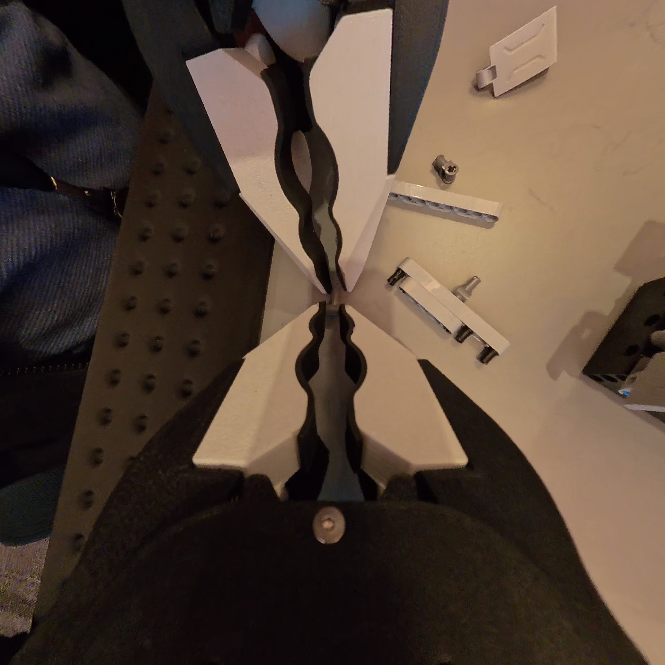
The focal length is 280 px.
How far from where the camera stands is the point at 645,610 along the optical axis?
0.123 meters

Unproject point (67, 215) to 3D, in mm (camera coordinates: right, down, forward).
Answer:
(-159, -70, 167)

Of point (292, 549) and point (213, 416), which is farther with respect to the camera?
point (213, 416)

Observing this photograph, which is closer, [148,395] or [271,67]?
[271,67]

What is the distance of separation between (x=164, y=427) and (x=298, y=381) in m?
0.036

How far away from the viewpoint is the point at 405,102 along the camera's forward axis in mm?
86

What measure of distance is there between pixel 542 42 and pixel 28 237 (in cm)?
30.1

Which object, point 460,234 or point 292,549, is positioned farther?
point 460,234

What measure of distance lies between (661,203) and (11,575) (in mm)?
1724

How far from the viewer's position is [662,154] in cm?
15.1

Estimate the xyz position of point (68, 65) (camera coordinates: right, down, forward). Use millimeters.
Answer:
(-174, -176, 184)

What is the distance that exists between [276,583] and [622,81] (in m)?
0.278

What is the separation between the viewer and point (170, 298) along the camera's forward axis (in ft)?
0.521

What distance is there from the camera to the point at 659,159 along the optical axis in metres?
0.150

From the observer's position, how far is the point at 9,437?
0.147 m

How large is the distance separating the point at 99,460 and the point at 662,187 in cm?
33.5

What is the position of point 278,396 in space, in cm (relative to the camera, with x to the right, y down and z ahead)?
(-1.5, 1.8, 8.0)

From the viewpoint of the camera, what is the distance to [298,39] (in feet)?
0.317

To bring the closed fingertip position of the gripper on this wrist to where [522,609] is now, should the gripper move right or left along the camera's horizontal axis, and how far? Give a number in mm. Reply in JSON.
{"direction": "right", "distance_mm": 27}

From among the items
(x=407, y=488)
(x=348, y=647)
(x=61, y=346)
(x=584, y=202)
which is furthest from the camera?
(x=61, y=346)

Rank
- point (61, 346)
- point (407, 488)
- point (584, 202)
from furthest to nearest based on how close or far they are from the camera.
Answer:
point (61, 346) → point (584, 202) → point (407, 488)

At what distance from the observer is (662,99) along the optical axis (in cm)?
15.5

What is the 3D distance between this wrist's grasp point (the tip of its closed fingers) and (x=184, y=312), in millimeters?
84

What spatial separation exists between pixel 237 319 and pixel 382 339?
89 mm

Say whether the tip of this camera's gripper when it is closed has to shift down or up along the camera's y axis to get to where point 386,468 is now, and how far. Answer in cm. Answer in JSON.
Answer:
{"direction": "down", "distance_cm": 4.8}

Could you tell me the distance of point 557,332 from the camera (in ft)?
0.479

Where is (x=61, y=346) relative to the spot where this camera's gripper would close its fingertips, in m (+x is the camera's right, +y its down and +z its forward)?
(-0.180, 0.024, 0.032)
